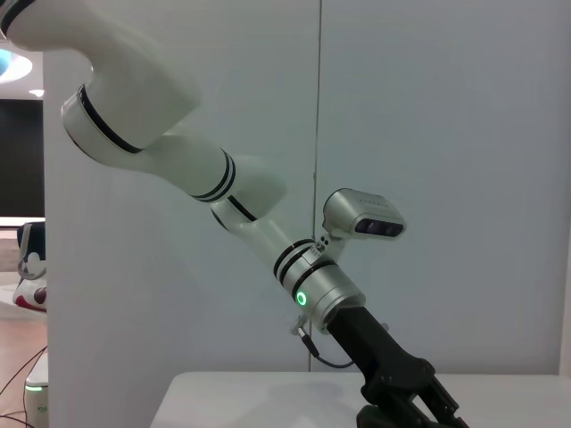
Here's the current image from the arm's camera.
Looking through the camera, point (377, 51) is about 765 mm away.
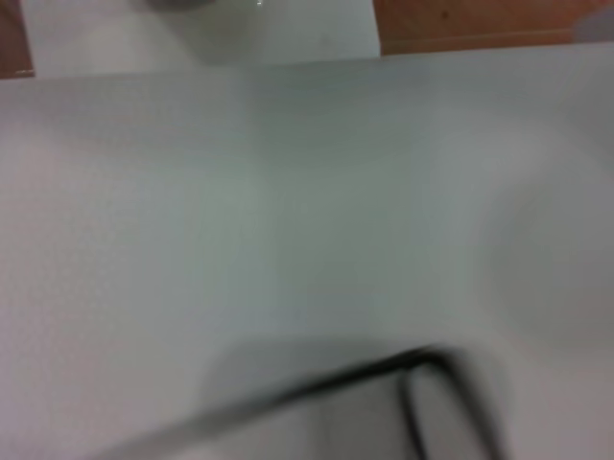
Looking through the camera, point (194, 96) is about 191 mm away.
